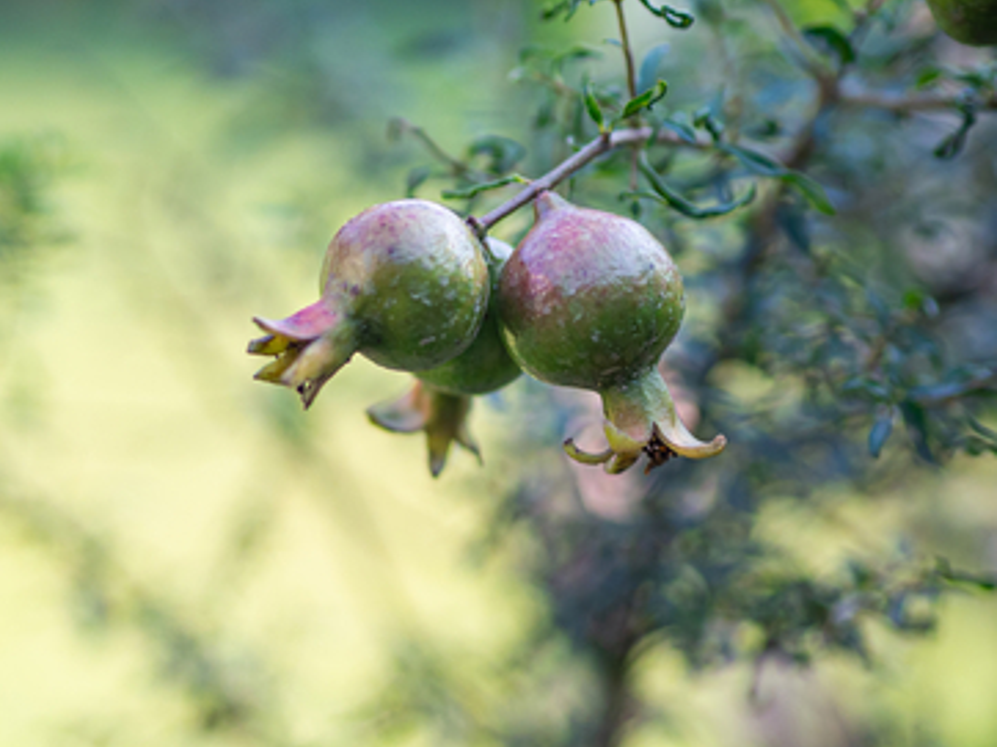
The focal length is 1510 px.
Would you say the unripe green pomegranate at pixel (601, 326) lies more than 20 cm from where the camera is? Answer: yes
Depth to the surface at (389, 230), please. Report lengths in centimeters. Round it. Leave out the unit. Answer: 32
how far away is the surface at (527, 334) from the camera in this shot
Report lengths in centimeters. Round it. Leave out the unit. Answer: 33
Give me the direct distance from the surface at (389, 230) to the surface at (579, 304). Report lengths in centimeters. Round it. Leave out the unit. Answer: 4
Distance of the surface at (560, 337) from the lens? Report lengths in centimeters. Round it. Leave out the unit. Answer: 32
